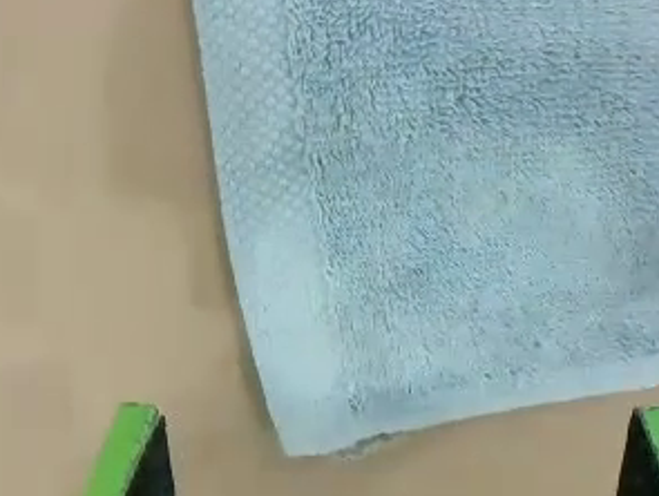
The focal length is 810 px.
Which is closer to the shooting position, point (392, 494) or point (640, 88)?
point (640, 88)

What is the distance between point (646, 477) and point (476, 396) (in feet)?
0.225

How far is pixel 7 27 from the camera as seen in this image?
153 millimetres

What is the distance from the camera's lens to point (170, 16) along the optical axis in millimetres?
154

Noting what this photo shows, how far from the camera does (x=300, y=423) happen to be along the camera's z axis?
7.19 inches

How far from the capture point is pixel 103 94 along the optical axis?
15.9 cm

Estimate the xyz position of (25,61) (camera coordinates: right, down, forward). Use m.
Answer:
(-0.063, -0.037, 0.156)

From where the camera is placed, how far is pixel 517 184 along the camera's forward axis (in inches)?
6.56

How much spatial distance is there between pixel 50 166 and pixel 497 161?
0.093 m

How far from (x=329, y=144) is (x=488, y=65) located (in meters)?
0.036

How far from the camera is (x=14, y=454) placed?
185 millimetres

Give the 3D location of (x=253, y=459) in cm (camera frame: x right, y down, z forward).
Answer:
(-1.8, 5.0, 18.7)

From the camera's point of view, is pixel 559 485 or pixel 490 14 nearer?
pixel 490 14

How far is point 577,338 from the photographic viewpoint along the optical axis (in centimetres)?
17.9

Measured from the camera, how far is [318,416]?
182 mm

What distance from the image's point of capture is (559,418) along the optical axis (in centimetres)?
18.7

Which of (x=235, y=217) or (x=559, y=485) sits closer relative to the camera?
(x=235, y=217)

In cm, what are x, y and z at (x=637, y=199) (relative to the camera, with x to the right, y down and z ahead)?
(6.7, -1.0, 16.9)

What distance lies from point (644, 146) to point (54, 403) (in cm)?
14.5

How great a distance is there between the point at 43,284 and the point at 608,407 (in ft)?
0.441
